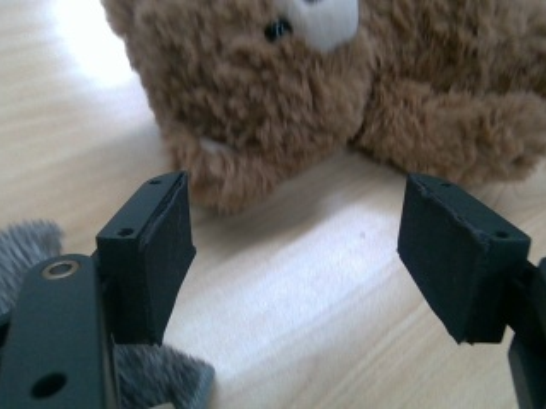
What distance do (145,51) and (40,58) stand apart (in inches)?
7.01

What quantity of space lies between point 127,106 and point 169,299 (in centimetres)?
21.7

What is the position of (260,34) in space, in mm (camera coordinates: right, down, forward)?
(-6, -81, 176)

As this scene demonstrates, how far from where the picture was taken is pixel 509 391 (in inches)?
6.30

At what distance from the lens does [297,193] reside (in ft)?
0.735

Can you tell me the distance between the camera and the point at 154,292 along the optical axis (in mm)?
78

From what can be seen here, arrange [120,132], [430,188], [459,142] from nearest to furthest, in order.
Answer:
1. [430,188]
2. [459,142]
3. [120,132]

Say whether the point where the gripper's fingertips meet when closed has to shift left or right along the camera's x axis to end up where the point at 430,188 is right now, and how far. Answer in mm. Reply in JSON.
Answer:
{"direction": "right", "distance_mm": 36}

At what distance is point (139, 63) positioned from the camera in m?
0.191

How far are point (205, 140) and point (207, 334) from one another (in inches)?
3.85

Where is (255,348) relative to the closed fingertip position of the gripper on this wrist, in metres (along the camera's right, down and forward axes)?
(-0.013, 0.069, 0.058)

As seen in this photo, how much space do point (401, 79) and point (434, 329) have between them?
5.97 inches

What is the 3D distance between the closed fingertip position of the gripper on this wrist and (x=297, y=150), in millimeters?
98

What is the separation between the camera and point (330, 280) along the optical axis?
7.43 inches

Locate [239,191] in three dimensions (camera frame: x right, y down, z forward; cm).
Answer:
(-1.8, -0.7, 19.9)

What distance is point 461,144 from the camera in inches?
8.39

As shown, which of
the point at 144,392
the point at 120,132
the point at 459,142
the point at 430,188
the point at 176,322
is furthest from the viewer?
the point at 120,132

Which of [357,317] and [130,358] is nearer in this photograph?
[130,358]

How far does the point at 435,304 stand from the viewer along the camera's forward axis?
8.9 centimetres

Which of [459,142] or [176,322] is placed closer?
[176,322]

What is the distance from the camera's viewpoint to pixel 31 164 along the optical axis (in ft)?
0.742

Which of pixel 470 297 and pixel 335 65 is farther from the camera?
pixel 335 65

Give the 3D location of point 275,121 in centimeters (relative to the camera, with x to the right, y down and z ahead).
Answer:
(0.1, -4.3, 19.2)

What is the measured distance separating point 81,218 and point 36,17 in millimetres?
254

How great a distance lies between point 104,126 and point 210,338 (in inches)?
6.53

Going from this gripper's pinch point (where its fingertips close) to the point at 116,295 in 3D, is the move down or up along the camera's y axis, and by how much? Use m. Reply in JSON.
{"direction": "down", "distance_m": 0.023}

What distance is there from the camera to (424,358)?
16.7 cm
